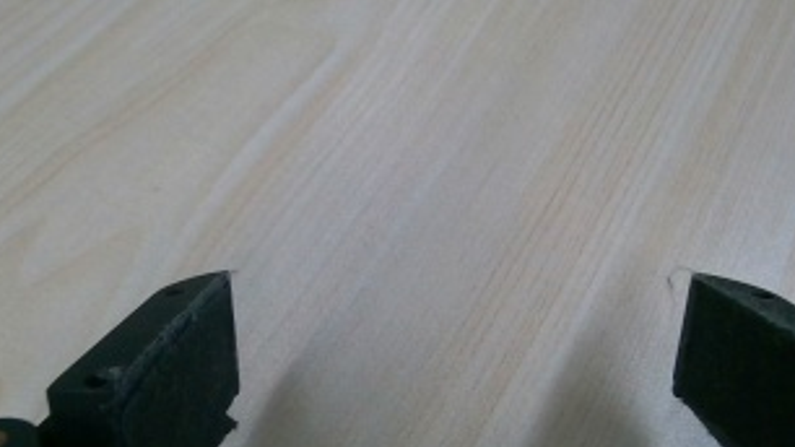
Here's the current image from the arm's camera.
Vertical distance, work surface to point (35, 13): 0 mm
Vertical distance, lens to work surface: 113 mm
